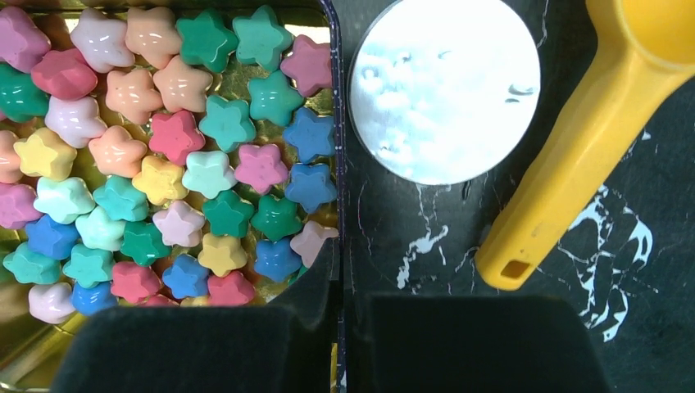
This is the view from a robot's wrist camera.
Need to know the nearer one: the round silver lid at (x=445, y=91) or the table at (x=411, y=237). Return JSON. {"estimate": "round silver lid"}
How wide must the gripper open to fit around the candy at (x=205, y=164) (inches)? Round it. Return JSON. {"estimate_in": 1}
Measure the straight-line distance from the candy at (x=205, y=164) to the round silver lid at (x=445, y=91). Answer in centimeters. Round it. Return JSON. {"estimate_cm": 11}
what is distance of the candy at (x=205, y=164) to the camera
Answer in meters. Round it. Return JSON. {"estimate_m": 0.16}
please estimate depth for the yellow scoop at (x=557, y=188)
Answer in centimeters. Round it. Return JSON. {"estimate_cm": 14}
